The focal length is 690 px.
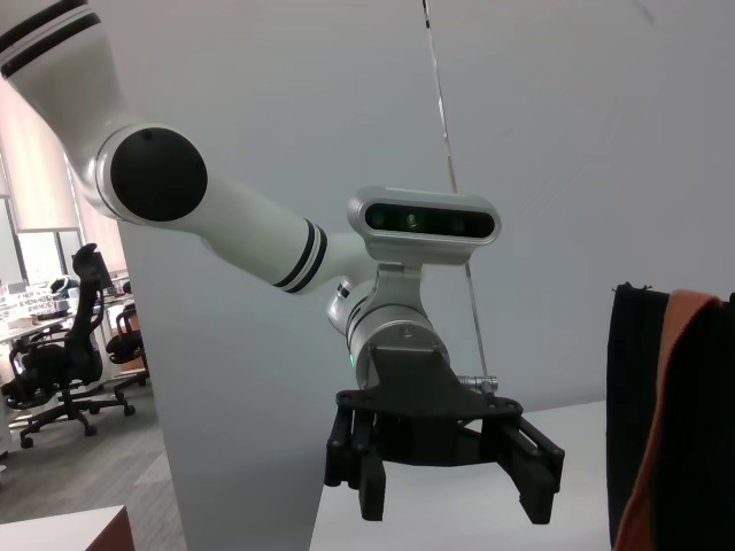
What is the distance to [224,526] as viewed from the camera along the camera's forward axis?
2.754 ft

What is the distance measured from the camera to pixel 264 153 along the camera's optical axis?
2.570ft

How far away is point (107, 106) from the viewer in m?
0.402

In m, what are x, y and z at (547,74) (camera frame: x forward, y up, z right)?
(0.766, 0.223, 0.188)

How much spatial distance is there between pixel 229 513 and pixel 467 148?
51.3 centimetres

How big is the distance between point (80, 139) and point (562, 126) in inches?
21.06

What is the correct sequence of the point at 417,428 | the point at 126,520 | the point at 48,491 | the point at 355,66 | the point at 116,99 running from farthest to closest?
the point at 48,491 > the point at 126,520 > the point at 355,66 > the point at 116,99 > the point at 417,428

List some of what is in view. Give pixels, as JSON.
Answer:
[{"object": "bag", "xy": [649, 402]}]

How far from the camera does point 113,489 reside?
2.338 metres

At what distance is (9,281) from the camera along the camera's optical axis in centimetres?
386.1

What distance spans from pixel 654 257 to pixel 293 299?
412 millimetres

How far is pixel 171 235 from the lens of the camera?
0.799 meters

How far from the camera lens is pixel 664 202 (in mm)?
782

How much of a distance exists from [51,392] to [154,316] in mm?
2826

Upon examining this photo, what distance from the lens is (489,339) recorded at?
0.802m

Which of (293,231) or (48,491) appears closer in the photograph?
(293,231)

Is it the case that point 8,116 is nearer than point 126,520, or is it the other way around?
point 126,520

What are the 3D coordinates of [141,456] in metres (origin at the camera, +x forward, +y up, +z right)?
(2.631, -0.672, -0.876)
